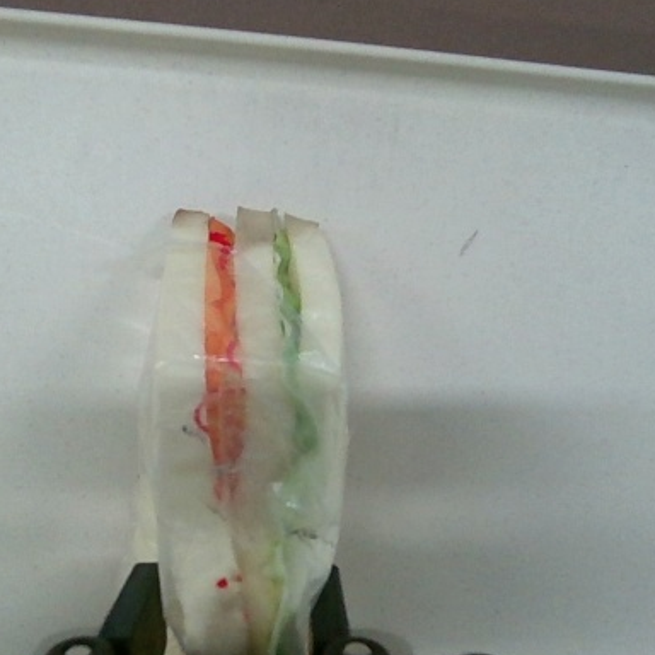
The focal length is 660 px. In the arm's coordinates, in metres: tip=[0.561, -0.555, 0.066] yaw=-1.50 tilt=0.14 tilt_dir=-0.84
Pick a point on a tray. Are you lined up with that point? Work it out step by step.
Tray: at (573, 248)
Where the gripper would land: (238, 597)
Gap right in the image ≈ 0.119 m
Gap up in the image ≈ 0.092 m
Image right, in the arm's axes = (cos(yaw), sin(yaw)) = (cos(-1.50), sin(-1.50)) = (0.071, -0.997)
Image up, in the arm's axes = (-sin(yaw), cos(yaw)) = (0.997, 0.071)
Move = gap right × image right + gap up × image up = 0.119 × (0.071, -0.997) + 0.092 × (0.997, 0.071) = (0.100, -0.112) m
Target = tip + move = (0.561, -0.555) + (0.100, -0.112) = (0.661, -0.667) m
Length of the move = √(0.100² + (-0.112)²) = 0.150 m
Lined up (within 0.02 m)? 0.150 ≥ 0.02, so no
